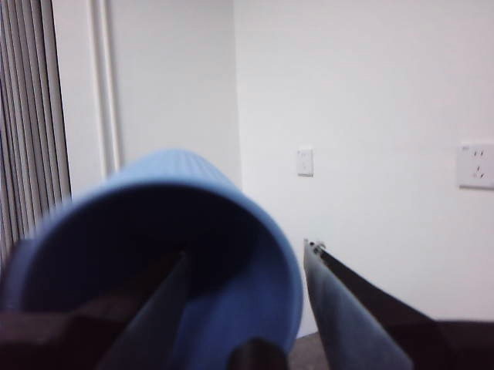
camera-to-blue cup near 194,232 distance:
174 mm
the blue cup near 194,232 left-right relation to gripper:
left
